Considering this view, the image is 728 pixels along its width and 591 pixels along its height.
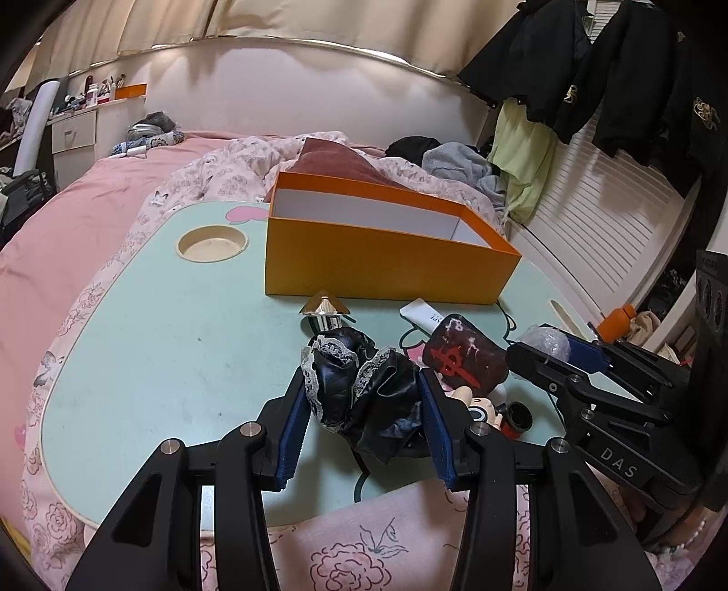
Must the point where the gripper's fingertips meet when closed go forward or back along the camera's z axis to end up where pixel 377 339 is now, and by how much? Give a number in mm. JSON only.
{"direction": "forward", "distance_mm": 78}

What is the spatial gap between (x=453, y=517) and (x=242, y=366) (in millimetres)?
147

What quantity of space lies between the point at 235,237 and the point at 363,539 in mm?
292

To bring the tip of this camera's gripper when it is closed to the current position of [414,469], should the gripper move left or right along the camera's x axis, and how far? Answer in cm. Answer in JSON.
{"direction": "right", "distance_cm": 3.0}

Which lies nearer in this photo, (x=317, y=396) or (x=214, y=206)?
(x=317, y=396)

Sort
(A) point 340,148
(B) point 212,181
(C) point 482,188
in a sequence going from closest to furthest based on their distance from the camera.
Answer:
(A) point 340,148 → (B) point 212,181 → (C) point 482,188

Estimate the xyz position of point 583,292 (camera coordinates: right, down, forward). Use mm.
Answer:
(698, -39, 684)

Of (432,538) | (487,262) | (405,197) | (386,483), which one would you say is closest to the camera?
(432,538)

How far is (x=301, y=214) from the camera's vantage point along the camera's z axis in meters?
0.294

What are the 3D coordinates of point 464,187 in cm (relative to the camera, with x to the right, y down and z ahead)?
(41.8, -48.5, 102.5)

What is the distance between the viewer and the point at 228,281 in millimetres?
217

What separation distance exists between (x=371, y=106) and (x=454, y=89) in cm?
44.5

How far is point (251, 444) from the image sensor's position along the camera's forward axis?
0.216ft

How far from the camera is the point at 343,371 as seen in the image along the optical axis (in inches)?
4.25

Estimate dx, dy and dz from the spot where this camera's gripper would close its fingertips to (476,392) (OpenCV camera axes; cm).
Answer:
(7.6, 2.3, 3.9)

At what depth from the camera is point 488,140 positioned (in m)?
1.165

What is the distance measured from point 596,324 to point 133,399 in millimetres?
975

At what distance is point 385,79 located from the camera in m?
1.016

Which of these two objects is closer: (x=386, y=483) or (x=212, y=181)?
(x=386, y=483)

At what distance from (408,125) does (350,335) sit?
4.670 ft

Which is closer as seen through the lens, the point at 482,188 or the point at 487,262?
the point at 487,262

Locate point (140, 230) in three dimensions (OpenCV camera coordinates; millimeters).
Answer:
(-467, -158, 438)

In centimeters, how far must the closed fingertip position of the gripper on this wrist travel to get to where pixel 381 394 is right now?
3.1

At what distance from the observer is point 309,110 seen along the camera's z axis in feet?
3.590

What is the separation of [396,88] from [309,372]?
1.443 meters

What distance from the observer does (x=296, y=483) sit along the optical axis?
0.381 ft

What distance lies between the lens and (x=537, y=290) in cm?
36.4
